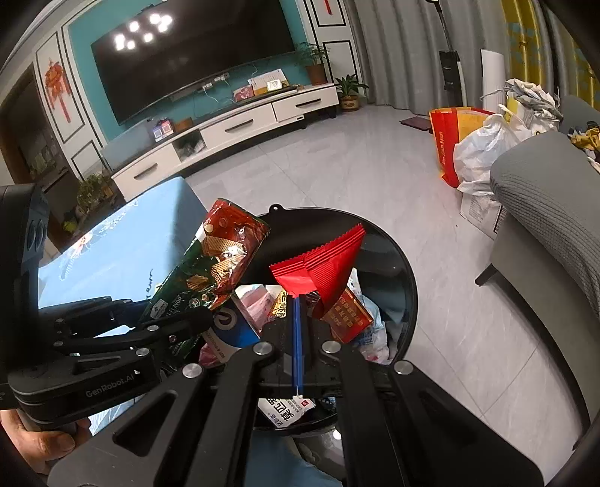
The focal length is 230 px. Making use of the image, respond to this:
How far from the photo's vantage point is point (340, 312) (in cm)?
19.6

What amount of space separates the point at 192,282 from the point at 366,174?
106.0cm

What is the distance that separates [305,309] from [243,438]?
7.0 cm

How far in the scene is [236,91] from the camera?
5.321 feet

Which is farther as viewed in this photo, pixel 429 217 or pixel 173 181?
pixel 429 217

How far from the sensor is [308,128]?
1.769 metres

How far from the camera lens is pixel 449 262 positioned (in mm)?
606

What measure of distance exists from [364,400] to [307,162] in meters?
1.345

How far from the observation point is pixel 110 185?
1.442 m

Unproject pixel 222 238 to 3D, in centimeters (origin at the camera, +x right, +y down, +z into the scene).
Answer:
(-5.4, -0.4, 16.1)

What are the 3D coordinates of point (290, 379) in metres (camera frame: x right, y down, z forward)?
(-0.002, 0.045, 0.068)

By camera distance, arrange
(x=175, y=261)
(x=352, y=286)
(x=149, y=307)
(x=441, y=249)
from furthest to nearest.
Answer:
1. (x=441, y=249)
2. (x=175, y=261)
3. (x=352, y=286)
4. (x=149, y=307)

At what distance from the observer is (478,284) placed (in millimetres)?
518

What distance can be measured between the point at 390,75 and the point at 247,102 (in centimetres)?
136.9

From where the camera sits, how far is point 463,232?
26.15 inches

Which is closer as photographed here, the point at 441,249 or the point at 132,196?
the point at 441,249

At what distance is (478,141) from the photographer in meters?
0.482
